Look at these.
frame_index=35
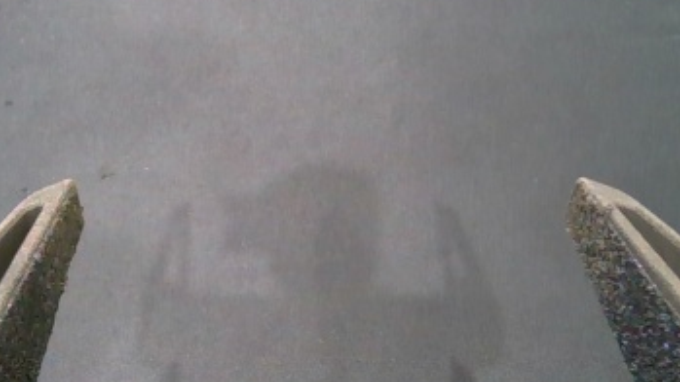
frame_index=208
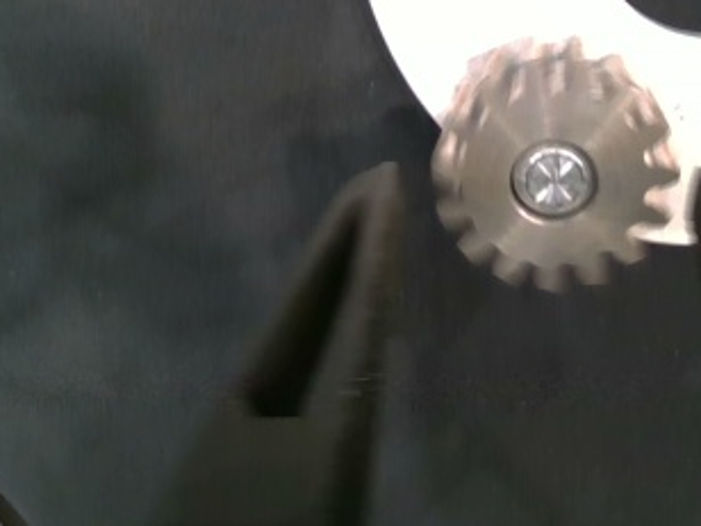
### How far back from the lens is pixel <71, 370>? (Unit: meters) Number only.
0.217

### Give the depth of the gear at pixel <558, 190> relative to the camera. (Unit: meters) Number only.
0.116

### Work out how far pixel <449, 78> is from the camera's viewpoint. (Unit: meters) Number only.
0.145

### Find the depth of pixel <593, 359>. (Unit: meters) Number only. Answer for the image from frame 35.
0.234

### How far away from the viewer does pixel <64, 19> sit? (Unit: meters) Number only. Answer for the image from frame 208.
0.170

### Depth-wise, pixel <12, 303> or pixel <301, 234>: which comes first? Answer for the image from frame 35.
pixel <12, 303>

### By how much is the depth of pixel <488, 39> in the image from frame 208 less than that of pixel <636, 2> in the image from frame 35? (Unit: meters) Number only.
0.172

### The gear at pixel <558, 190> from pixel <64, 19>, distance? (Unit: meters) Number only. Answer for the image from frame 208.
0.117

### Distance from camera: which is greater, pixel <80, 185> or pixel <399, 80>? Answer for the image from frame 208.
pixel <80, 185>

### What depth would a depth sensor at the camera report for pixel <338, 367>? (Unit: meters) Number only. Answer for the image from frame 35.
0.225

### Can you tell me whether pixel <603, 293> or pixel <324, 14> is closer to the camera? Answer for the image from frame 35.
pixel <603, 293>

